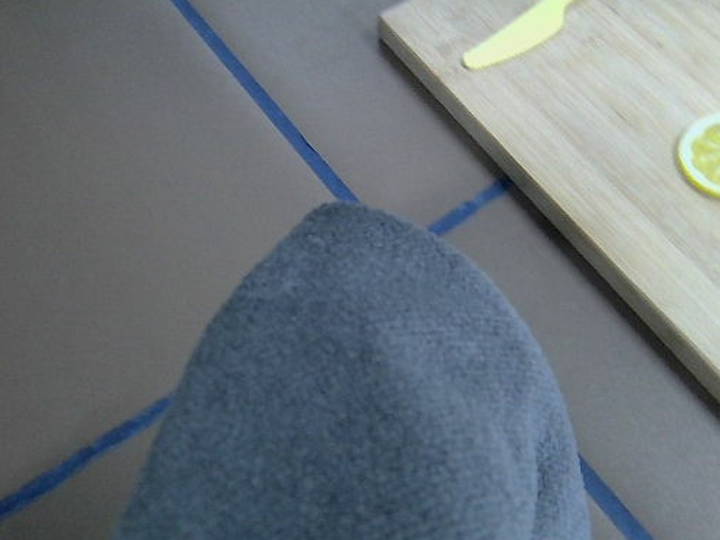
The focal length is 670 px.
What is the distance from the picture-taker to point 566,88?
1.345 ft

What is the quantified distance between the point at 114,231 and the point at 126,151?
0.057m

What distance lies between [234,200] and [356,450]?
298mm

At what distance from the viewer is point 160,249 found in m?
0.381

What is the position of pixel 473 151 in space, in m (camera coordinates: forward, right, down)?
(0.410, 0.069, -0.072)

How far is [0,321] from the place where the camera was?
36.2cm

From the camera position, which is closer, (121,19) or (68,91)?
(68,91)

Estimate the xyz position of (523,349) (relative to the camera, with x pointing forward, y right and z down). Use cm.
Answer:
(14.3, 3.5, 1.7)

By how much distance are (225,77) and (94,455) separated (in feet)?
0.820

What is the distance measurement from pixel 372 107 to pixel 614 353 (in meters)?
0.208

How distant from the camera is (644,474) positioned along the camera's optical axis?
1.052ft

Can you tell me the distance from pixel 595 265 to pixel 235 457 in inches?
11.61

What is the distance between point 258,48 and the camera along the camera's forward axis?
0.452m

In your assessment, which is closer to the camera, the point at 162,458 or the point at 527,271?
the point at 162,458

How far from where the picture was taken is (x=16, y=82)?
44.1cm

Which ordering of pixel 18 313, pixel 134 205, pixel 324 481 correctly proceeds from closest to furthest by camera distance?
1. pixel 324 481
2. pixel 18 313
3. pixel 134 205

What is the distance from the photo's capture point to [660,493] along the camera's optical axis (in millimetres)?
317

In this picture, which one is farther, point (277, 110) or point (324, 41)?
point (324, 41)

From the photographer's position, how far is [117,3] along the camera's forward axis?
0.474 meters

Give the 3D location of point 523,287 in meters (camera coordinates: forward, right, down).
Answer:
(0.367, 0.090, 0.010)

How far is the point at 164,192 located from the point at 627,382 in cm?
28.1

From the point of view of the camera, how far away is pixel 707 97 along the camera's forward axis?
15.96 inches

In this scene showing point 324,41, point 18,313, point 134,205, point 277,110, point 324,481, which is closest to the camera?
point 324,481
